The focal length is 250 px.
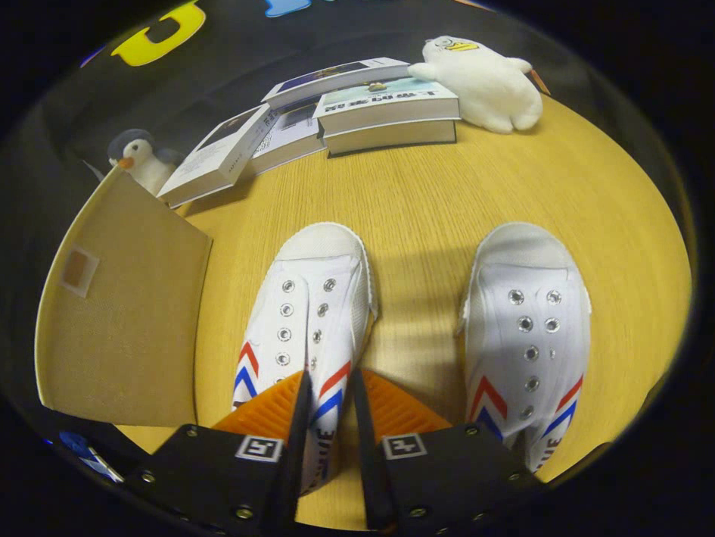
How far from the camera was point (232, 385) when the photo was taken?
178 millimetres

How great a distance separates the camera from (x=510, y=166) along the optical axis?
0.213 m

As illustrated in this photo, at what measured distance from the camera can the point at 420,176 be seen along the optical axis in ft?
0.775

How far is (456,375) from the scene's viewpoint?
0.462ft

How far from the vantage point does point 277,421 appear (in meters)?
0.082

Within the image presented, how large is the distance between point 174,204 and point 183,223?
4.41 inches

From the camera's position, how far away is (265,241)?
252 millimetres

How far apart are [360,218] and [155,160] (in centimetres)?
43.5

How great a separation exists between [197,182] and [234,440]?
1.127 feet

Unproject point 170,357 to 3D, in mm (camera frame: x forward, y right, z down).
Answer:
(173, -177, 98)

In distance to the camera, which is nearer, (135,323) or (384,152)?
(135,323)

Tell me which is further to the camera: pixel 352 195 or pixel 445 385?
pixel 352 195

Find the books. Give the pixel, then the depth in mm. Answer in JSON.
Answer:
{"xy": [371, 109], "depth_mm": 218}

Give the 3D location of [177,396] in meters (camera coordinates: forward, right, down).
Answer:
(0.160, -0.169, 0.141)

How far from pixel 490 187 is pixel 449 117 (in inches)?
4.16

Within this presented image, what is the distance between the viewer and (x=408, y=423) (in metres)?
0.083

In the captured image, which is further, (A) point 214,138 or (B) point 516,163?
(A) point 214,138

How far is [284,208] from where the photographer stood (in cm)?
27.1

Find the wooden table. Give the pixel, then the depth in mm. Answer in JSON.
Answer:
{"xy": [446, 200], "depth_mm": 212}
